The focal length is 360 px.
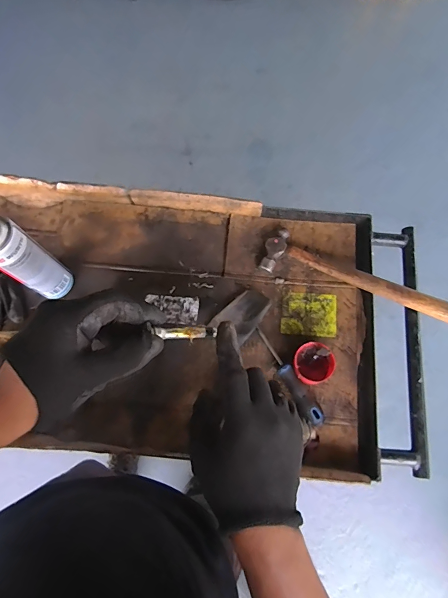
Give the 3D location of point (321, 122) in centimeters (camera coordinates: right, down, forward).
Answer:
(46.2, -83.3, 167.8)

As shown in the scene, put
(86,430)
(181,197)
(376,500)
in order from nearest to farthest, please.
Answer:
(86,430), (181,197), (376,500)

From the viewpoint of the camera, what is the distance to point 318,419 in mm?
574

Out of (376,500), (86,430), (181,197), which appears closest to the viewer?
(86,430)

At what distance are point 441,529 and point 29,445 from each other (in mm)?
1340

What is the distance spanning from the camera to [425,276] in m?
1.468

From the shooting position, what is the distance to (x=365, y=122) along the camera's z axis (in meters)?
1.715

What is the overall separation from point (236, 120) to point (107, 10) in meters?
0.962

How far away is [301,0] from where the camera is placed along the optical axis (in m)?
1.856

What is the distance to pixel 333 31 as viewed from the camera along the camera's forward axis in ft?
6.092

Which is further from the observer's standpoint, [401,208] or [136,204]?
[401,208]

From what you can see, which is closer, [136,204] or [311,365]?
[311,365]

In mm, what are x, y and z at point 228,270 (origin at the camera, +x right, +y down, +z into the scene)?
(9, -53, 679)

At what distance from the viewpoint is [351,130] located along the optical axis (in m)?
1.695

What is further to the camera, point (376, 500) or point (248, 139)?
point (248, 139)

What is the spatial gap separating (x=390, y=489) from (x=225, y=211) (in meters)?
1.171

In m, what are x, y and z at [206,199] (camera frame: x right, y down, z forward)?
(-0.033, -0.185, 0.670)

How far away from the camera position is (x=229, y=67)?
1.828 m

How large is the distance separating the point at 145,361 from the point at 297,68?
6.383ft

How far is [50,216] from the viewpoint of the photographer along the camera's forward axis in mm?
723

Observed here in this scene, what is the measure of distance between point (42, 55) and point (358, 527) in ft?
8.369

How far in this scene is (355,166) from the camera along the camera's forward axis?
1.663 meters

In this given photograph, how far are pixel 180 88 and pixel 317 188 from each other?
0.896 m
